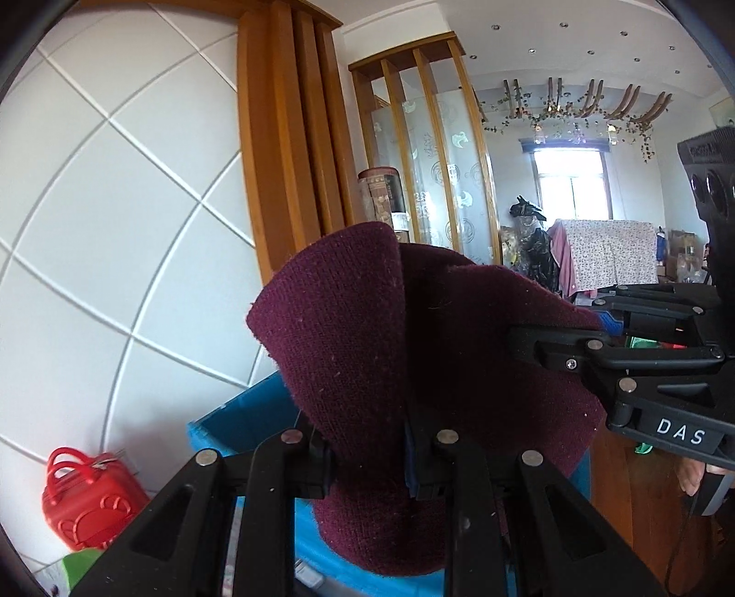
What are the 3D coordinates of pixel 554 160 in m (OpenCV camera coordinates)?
(2.811, -2.248, 3.081)

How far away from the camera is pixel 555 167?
311.8cm

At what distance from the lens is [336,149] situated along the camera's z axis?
3.191 feet

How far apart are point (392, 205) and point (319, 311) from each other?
1304 mm

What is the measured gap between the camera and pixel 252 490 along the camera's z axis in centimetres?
5.3

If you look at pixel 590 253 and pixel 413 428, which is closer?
pixel 413 428

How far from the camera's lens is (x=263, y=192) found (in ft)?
2.44

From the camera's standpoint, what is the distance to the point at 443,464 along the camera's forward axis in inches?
2.70

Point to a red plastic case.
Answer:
(87, 501)

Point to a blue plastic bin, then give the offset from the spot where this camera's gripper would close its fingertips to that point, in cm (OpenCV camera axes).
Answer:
(230, 423), offset (-25.3, 17.3, 32.4)

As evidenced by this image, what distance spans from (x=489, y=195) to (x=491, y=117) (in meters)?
2.55

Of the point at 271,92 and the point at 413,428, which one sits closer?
the point at 413,428

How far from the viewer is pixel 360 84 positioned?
4.367 ft

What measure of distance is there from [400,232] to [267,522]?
1.37 m

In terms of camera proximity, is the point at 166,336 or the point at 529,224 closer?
the point at 166,336

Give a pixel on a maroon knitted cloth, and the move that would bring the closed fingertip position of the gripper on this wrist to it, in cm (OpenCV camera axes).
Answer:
[359,322], offset (-0.2, -3.1, -4.4)

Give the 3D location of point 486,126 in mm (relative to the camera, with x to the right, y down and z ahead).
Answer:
(1609, -2482, 2936)

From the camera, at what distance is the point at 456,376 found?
0.12 m

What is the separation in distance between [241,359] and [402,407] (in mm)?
851

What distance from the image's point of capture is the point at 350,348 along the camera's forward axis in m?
0.09
